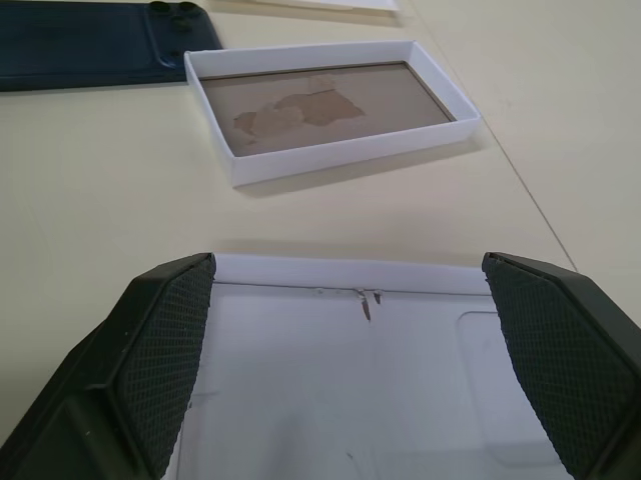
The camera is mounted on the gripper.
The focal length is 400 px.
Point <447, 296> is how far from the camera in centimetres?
19.6cm

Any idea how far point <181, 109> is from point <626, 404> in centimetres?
25.1cm

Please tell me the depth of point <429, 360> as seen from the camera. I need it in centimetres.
17.7cm

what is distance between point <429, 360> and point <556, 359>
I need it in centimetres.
11.1cm

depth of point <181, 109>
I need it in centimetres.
24.5cm

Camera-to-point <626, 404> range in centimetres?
5.7cm

